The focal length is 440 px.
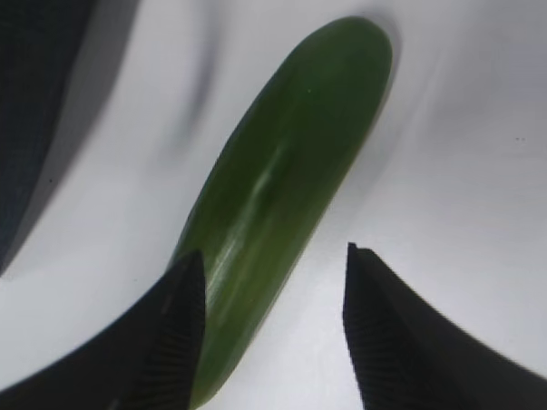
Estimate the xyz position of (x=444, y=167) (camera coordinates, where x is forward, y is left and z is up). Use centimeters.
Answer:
(18.0, -6.9, 1.5)

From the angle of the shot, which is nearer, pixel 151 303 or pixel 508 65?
pixel 151 303

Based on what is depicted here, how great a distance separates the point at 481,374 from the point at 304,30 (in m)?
0.161

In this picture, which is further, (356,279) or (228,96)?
(228,96)

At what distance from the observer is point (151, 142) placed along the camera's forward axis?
0.221 m

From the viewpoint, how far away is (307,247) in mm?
201

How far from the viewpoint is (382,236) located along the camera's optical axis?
0.190m

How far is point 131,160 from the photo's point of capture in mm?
225

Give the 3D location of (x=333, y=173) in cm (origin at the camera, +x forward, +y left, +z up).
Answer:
(16.7, -2.3, 1.2)

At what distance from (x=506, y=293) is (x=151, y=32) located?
0.641 ft

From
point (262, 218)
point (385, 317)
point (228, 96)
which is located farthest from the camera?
point (228, 96)

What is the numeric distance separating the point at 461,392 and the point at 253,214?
103 millimetres

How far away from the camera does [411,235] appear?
7.33 inches

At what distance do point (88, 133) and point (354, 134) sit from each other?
0.468ft

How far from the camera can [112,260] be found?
235mm

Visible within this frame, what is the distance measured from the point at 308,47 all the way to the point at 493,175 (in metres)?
0.087

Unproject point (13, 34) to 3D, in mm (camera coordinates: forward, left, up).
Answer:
(182, 106, 69)

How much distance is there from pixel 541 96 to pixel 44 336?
0.271m

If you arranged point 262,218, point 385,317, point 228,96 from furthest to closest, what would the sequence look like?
point 228,96 > point 262,218 > point 385,317

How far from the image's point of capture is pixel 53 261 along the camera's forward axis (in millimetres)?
248

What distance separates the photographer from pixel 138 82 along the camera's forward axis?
220 mm

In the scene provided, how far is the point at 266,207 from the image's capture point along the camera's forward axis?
0.516 ft

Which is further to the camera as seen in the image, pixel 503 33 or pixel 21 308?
pixel 21 308
